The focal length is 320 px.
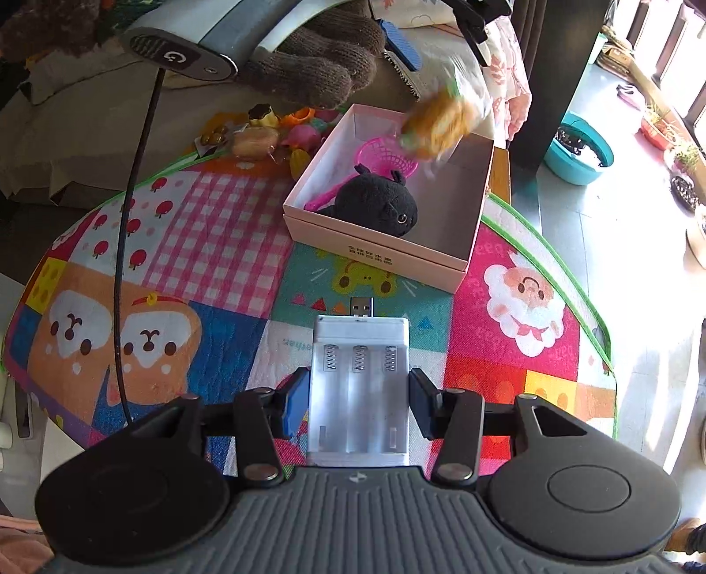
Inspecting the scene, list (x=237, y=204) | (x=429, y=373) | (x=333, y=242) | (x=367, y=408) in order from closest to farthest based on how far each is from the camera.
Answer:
(x=367, y=408) < (x=429, y=373) < (x=333, y=242) < (x=237, y=204)

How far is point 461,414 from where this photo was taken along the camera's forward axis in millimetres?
80

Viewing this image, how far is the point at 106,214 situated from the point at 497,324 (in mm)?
611

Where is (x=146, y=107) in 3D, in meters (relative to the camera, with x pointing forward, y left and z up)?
(0.687, 0.607, 0.548)

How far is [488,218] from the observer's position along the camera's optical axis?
0.40m

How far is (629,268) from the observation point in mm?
967

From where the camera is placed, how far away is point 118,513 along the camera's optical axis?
0.119 feet

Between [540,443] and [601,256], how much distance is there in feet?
4.24

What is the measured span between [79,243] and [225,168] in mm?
291

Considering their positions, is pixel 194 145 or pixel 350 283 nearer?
pixel 350 283

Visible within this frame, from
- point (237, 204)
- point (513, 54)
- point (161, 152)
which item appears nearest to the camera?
point (237, 204)

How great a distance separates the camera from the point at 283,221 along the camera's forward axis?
40.6 cm

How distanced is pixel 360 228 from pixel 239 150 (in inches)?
10.05

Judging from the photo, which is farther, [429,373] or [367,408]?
[429,373]

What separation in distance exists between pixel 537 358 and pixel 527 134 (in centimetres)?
99.6

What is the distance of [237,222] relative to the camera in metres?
0.41

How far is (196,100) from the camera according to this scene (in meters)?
0.66

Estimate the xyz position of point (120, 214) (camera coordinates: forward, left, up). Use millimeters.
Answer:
(423, 385, 135)

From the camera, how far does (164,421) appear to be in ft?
0.24

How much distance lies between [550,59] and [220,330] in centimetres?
108.1

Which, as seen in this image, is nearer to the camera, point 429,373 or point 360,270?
point 429,373

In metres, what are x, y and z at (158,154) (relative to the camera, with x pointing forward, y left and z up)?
(0.649, 0.490, 0.354)

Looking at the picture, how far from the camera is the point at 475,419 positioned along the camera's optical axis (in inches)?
3.00
